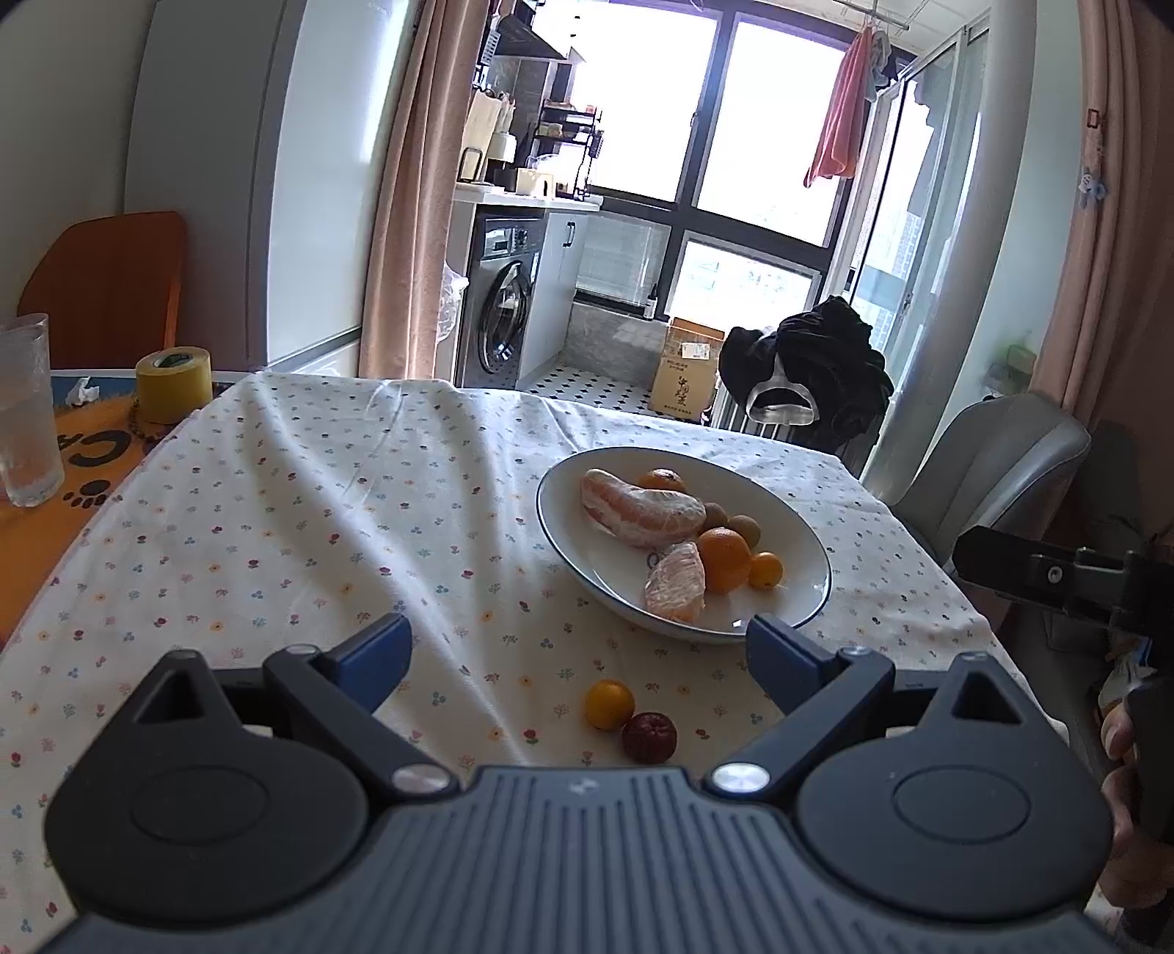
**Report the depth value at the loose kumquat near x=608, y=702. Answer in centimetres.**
The camera is 24.6 cm from the loose kumquat near x=608, y=702.

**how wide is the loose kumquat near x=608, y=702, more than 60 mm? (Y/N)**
N

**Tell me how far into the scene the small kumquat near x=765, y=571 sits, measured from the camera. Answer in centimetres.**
I'd estimate 35.7 cm.

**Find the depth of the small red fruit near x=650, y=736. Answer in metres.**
The depth is 0.233 m.

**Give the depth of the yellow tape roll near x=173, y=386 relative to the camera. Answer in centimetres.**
Roughly 38.8 cm from the viewpoint.

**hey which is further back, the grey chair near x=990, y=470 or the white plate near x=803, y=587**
The more distant is the grey chair.

